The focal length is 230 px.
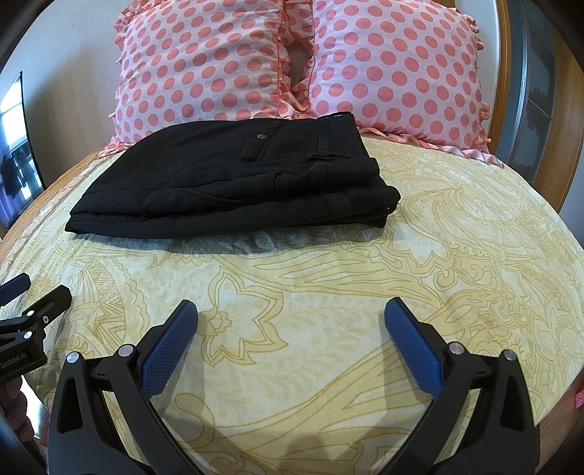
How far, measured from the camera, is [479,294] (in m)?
0.108

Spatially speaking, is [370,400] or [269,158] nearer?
[370,400]

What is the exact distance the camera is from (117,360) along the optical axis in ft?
0.173

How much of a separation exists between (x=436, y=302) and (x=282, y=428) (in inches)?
4.13

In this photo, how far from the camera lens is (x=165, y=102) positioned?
341mm

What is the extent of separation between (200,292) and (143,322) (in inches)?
1.57

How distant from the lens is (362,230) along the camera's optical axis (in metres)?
0.157

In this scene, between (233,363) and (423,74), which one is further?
(423,74)

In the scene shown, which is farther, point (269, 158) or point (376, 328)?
point (269, 158)

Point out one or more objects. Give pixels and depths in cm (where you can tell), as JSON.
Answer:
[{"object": "yellow patterned bedspread", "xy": [365, 292], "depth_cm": 11.8}, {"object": "pale yellow sheet", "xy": [438, 256], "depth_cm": 13.6}, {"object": "black pants", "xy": [234, 179]}]

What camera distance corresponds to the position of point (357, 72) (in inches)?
11.83

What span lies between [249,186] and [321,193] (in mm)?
45

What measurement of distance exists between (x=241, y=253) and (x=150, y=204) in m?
0.078

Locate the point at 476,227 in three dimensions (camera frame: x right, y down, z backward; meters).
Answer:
(0.173, -0.011, -0.161)

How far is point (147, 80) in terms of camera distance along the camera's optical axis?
316 millimetres

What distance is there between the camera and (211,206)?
5.50 inches

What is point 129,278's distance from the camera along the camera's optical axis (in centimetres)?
12.3

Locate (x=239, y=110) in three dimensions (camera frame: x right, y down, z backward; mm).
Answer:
(-98, -235, -360)
